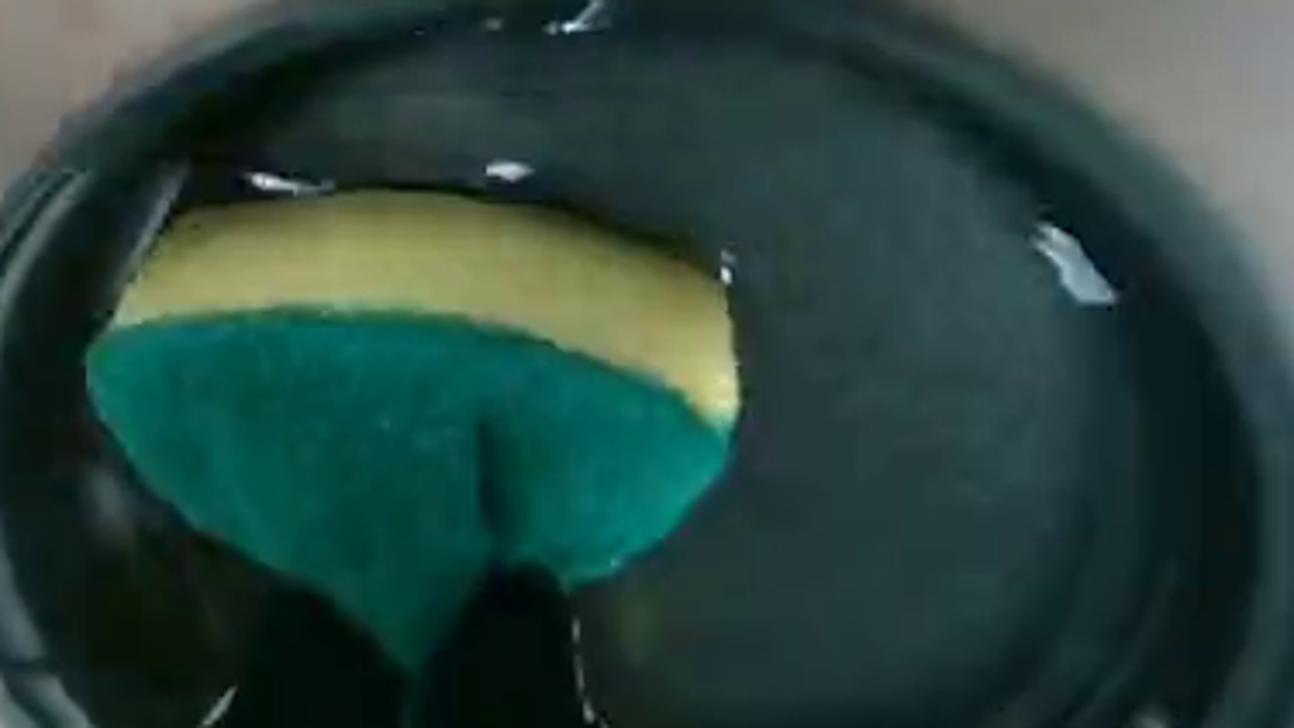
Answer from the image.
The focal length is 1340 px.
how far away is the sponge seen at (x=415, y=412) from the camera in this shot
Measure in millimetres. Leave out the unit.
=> 137
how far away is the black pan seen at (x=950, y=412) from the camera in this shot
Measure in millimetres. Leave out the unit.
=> 165
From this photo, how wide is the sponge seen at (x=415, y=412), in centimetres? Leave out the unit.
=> 6.4
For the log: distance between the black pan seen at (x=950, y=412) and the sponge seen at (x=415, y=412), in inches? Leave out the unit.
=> 2.8
